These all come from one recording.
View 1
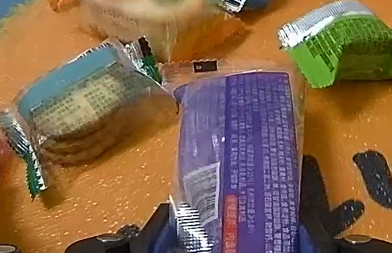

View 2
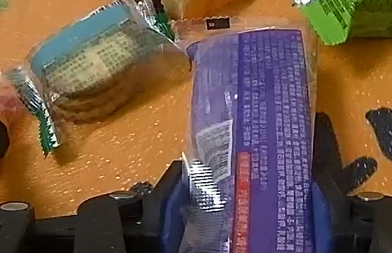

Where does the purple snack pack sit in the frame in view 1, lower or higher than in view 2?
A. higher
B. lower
B
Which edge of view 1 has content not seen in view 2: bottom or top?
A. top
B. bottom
A
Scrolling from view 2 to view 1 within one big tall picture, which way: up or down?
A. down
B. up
B
